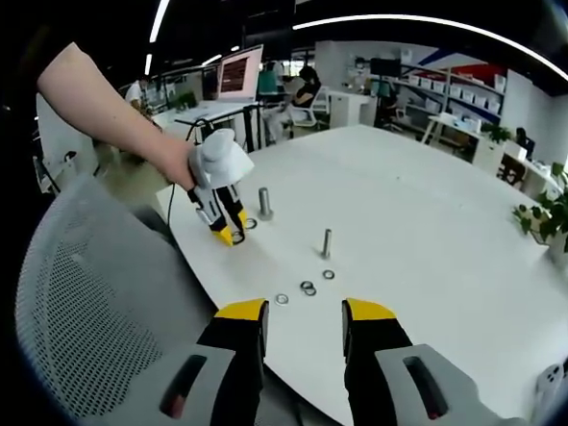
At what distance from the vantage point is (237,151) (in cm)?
25.9

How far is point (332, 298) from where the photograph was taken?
0.274m

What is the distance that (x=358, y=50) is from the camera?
13.046ft

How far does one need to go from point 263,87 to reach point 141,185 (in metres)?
2.110

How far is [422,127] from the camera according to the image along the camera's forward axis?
12.678 feet

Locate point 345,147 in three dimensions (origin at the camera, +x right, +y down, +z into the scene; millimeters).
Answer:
(251, -270, 782)

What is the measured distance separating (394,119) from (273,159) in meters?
4.527

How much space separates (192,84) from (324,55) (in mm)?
3691

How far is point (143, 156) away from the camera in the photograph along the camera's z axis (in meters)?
0.249

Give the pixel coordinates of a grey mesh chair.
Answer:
[89, 309]

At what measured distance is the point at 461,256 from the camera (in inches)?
11.67

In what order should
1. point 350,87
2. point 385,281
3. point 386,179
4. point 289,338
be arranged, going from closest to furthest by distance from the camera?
point 289,338, point 385,281, point 386,179, point 350,87

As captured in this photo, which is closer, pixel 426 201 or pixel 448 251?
pixel 448 251

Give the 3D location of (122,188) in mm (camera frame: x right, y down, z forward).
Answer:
(-2475, -357, 2366)

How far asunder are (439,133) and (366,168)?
4.780 metres

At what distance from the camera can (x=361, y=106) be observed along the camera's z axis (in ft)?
11.487

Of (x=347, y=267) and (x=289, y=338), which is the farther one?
(x=347, y=267)

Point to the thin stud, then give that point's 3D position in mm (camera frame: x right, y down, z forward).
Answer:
(328, 243), at (71, 49, 318)

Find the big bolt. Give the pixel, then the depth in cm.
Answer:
(264,203), 40.8 cm

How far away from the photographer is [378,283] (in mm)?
286
